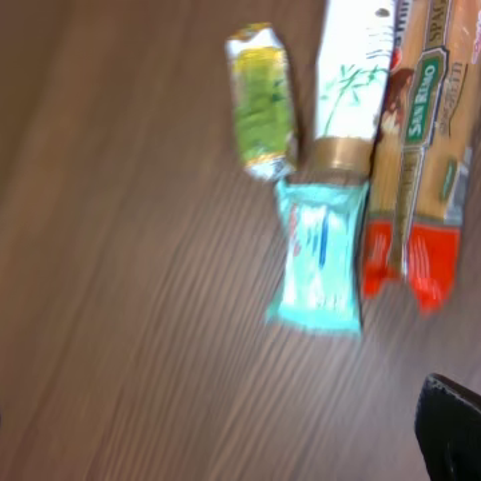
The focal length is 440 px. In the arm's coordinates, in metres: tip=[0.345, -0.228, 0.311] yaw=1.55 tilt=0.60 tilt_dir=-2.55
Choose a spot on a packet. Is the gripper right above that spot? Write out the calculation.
Packet: pixel (432, 106)
Where the gripper would land: (331, 298)
Gap right in the picture ≈ 0.076 m
Gap up in the picture ≈ 0.146 m
Picture right, in the arm's axes = (cos(yaw), sin(yaw)) = (cos(1.55), sin(1.55)) = (0.021, 1.000)
Picture up, in the arm's axes = (-sin(yaw), cos(yaw)) = (-1.000, 0.021)
Move = gap right * picture right + gap up * picture up = 0.076 * (0.021, 1.000) + 0.146 * (-1.000, 0.021) = (-0.144, 0.079) m
Target = tip + move = (0.345, -0.228) + (-0.144, 0.079) = (0.201, -0.149) m
Distance to move = sqrt((-0.144)^2 + 0.079^2) = 0.164 m
Lined up (within 0.02 m)? 0.164 >= 0.02, so no
